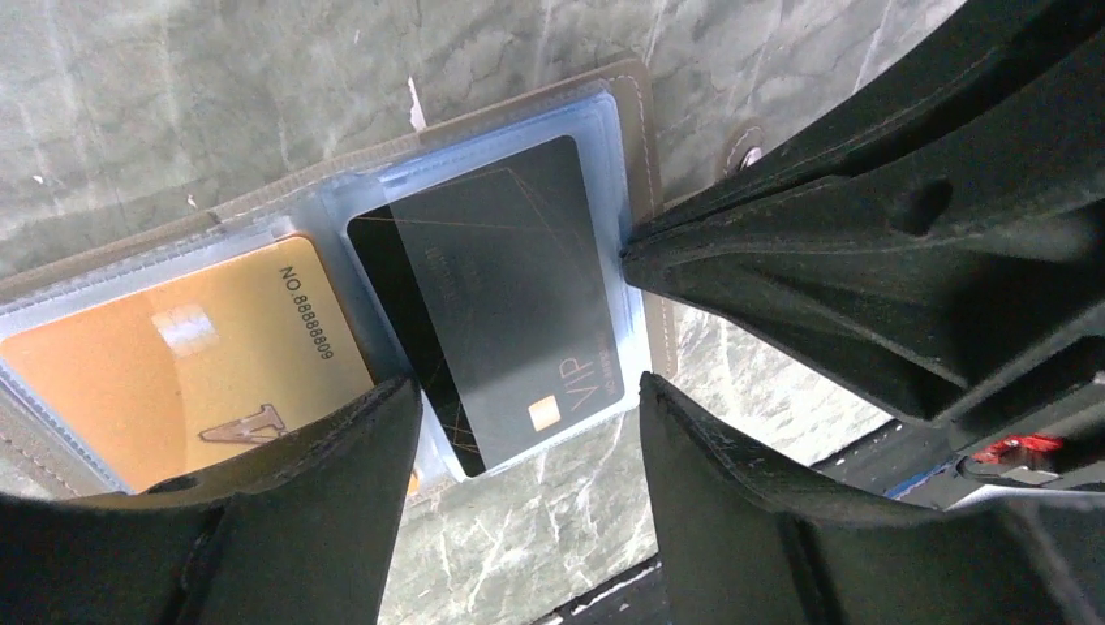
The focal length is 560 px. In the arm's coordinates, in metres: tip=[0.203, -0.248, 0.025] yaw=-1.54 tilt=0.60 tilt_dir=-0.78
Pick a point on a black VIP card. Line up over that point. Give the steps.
Black VIP card: pixel (477, 253)
Where the gripper would land: (522, 375)
Error right in the picture ≈ -0.011 m
Error up in the picture ≈ 0.038 m
Picture right, in the arm's axes = (cos(yaw), sin(yaw)) = (cos(-1.54), sin(-1.54)) = (0.031, -1.000)
Picture up, in the arm's axes = (-sin(yaw), cos(yaw)) = (1.000, 0.031)
Move = error right × picture right + error up × picture up = -0.011 × (0.031, -1.000) + 0.038 × (1.000, 0.031) = (0.038, 0.012) m
New position = tip + move = (0.203, -0.248) + (0.038, 0.012) = (0.241, -0.236) m
Distance to move = √(0.038² + 0.012²) = 0.040 m
Lined up before moving (within 0.02 m)? 0.040 ≥ 0.02, so no
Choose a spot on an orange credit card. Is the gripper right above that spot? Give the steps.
Orange credit card: pixel (201, 365)
Where the gripper would land: (522, 375)
Error right in the picture ≈ -0.071 m
Error up in the picture ≈ 0.022 m
Picture right, in the arm's axes = (cos(yaw), sin(yaw)) = (cos(-1.54), sin(-1.54)) = (0.031, -1.000)
Picture up, in the arm's axes = (-sin(yaw), cos(yaw)) = (1.000, 0.031)
Move = error right × picture right + error up × picture up = -0.071 × (0.031, -1.000) + 0.022 × (1.000, 0.031) = (0.020, 0.072) m
New position = tip + move = (0.203, -0.248) + (0.020, 0.072) = (0.223, -0.176) m
Distance to move = √(0.020² + 0.072²) = 0.075 m
Lined up (within 0.02 m)? 0.075 ≥ 0.02, so no
